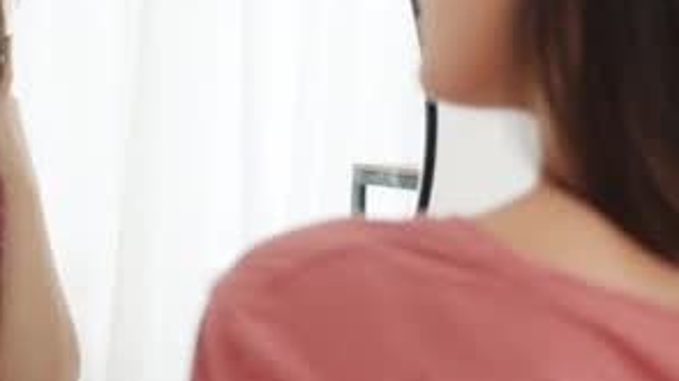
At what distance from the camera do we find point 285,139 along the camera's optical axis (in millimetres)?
1193

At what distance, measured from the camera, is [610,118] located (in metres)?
0.61

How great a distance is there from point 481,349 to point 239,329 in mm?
115

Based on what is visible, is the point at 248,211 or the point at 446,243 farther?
the point at 248,211

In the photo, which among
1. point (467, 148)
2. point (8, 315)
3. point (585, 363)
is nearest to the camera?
point (585, 363)

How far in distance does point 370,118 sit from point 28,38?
1.09 ft

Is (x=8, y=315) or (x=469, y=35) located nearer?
(x=469, y=35)

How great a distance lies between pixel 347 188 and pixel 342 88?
93 millimetres

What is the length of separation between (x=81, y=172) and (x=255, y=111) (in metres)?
0.17

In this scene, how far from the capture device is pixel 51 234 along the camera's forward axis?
3.55ft

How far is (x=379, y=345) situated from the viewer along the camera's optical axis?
59 centimetres

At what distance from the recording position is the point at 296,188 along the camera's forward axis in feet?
3.95

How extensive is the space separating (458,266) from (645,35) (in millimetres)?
135

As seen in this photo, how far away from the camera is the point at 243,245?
3.87ft

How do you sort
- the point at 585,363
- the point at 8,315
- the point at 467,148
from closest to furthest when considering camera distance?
the point at 585,363, the point at 8,315, the point at 467,148

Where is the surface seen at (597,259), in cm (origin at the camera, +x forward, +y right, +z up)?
(61, 12, -3)

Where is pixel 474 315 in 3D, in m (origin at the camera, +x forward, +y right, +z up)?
(0.58, 0.06, -0.05)

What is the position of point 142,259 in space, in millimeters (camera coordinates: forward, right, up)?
(1127, -169, -59)

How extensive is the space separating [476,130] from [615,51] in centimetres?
68

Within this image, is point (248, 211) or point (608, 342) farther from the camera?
point (248, 211)

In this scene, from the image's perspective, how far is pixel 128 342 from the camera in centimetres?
112

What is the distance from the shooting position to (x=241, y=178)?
46.4 inches

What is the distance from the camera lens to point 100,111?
3.63ft
